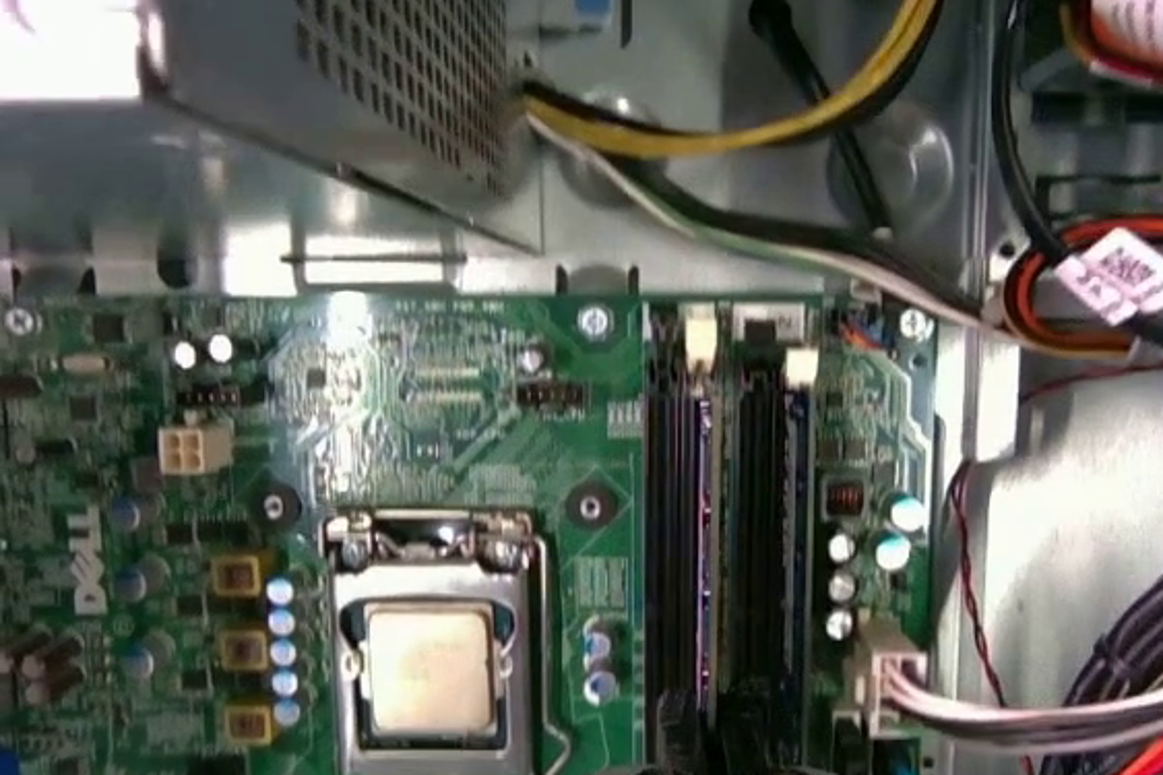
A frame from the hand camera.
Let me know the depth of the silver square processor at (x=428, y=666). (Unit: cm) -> 19.2 centimetres
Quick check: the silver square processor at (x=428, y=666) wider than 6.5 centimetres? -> no
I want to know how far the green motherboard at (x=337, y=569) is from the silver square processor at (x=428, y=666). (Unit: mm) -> 31 millimetres
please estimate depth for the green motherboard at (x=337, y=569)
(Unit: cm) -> 19.1 centimetres
